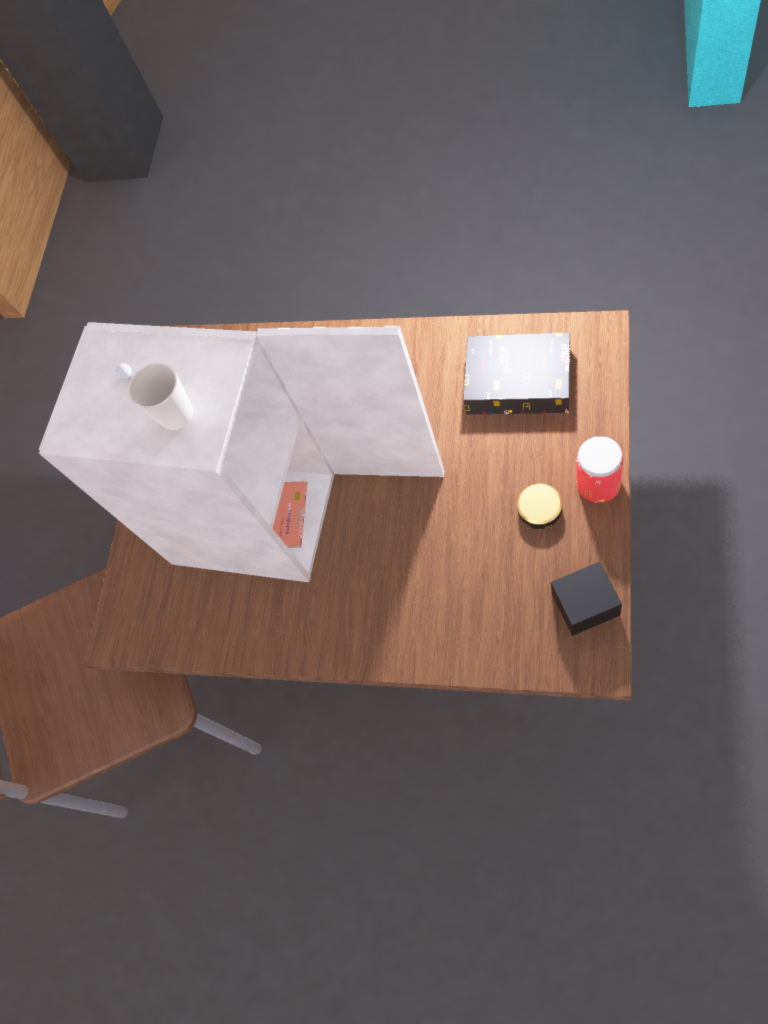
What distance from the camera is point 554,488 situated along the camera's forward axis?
5.630 feet

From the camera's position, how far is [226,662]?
174.1 centimetres

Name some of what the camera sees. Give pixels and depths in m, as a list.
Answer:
- box (586, 598): 1.578 m
- jar (599, 469): 1.610 m

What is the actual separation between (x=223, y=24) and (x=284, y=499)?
8.192 ft

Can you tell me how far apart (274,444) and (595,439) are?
58.7cm

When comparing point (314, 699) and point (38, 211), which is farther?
point (38, 211)

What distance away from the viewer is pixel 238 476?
1.597 metres

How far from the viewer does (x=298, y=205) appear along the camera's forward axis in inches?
117.96

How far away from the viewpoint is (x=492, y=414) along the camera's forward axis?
1842mm

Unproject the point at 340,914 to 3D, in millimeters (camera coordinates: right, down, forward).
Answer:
(-102, 943, 2086)

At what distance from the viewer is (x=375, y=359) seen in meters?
1.427

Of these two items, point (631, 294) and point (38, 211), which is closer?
point (631, 294)

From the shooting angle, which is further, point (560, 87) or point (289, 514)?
point (560, 87)

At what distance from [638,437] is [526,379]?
0.749 m

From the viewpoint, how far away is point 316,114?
315.1 cm

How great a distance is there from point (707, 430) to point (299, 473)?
1175 mm

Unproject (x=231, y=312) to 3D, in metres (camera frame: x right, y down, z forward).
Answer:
(-0.491, -0.643, 2.870)

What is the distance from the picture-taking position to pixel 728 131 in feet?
9.072
